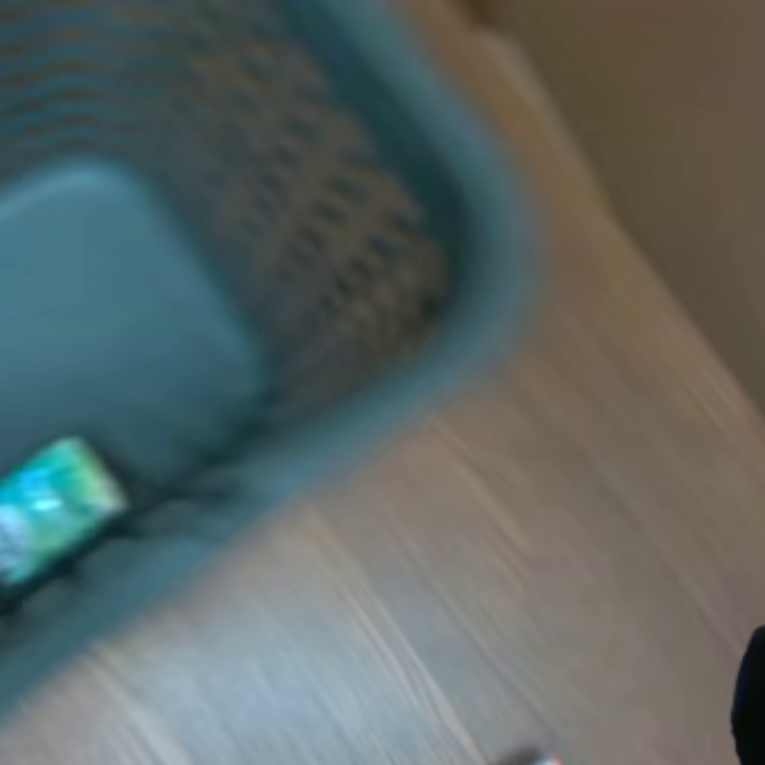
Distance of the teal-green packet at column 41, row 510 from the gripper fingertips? 368 mm.
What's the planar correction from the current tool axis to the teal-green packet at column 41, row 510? Left 159 mm, down 169 mm.
